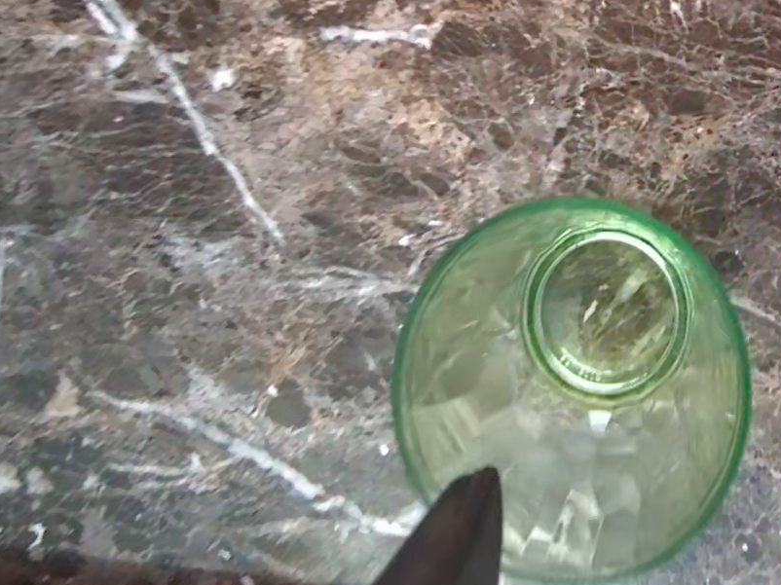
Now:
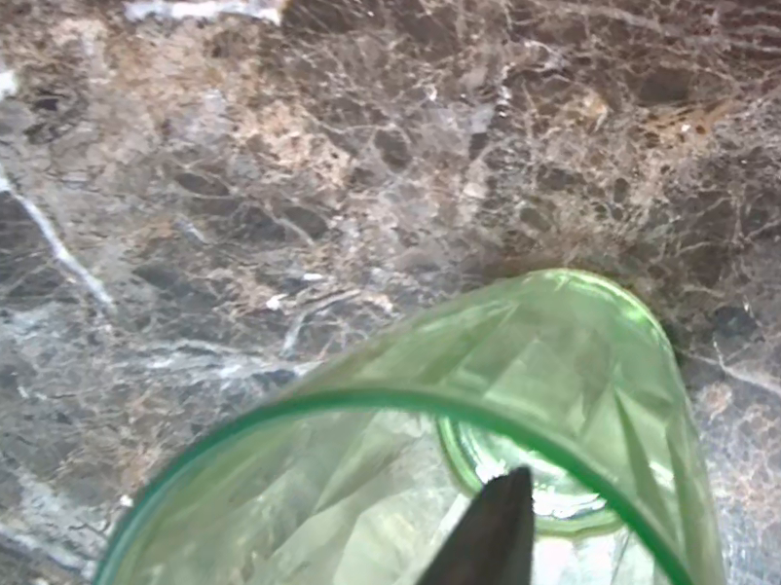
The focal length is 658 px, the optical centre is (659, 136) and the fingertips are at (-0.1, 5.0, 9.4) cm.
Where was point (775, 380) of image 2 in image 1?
[755, 304]
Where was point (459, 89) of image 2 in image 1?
[549, 97]
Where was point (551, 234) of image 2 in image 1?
[606, 198]
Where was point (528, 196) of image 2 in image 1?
[592, 171]
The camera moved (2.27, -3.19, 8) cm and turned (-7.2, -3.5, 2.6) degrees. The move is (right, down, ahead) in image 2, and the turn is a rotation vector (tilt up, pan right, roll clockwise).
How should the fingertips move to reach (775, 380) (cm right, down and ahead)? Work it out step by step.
Same point in image 1: (755, 304)
Lens distortion: small
Without the rotation = (755, 304) rotated by (7.2, 3.5, -2.6) degrees = (799, 214)
Shift in y = 214 - 380 = -166 px
Pixels from centre = 214 - 136 = 78 px
Depth = (focal length * move down - pixels from centre * move ahead) / shift = (658 * (-3.19) - 78 * 8) / (-166) = (-2099.02 - 624) / (-166) = -2723.02 / (-166) = 16.4 cm
Right of the camera ≈ 2.9 cm
Down from the camera ≈ 5.7 cm
Offset = (right, down, depth) - fingertips = (2.9, 5.7, 16.4) - (-0.1, 5.0, 9.4) = (3.0, 0.7, 7.0) cm
Between the fingers? no
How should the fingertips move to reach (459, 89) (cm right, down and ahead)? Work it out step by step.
Same point in image 1: (549, 97)
Lens distortion: small
Without the rotation = (549, 97) rotated by (7.2, 3.5, -2.6) degrees = (585, 18)
Shift in x = 585 - 459 = 126 px
Pixels from centre = 585 - 659 = -74 px
Depth = (focal length * move right - pixels from centre * move ahead) / shift = (658 * 2.27 - (-74) * 8) / 126 = (1493.66 - (-592)) / 126 = 2085.66 / 126 = 16.6 cm
Right of the camera = (x - centre x) * depth / focal length = (459 - 659) * 16.6 / 658 = -5.0 cm
Down from the camera = (y - centre y) * depth / focal length = (89 - 136) * 16.6 / 658 = -1.2 cm
Offset = (right, down, depth) - fingertips = (-5.0, -1.2, 16.6) - (-0.1, 5.0, 9.4) = (-4.9, -6.2, 7.2) cm
Between the fingers? no
